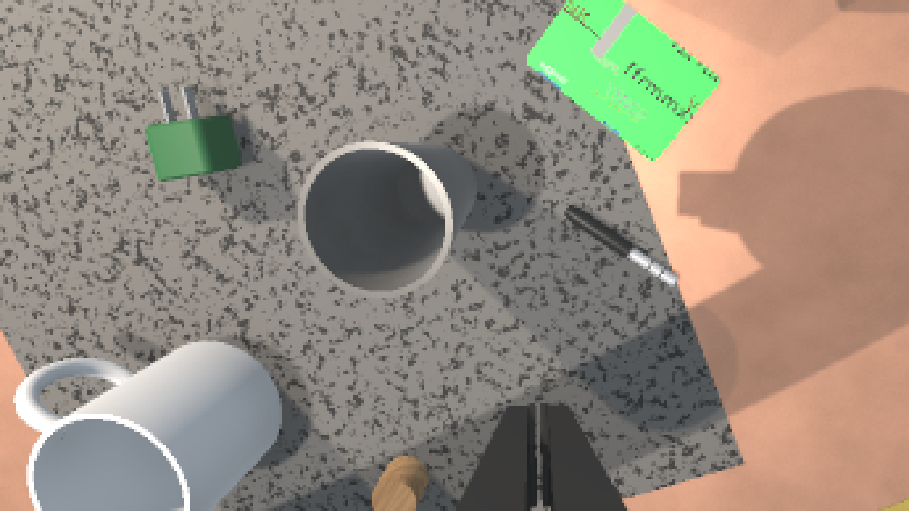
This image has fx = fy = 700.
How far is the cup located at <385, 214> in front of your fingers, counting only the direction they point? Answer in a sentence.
Only counting the approach direction, the cup located at <385, 214> is forward of the fingertip plane by 20.0cm.
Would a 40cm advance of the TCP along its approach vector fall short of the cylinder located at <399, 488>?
no
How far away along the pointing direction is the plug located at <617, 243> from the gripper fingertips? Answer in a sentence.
The gripper's remaining advance to be level with the plug located at <617, 243> is 20.4cm.
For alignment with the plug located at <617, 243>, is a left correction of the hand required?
no
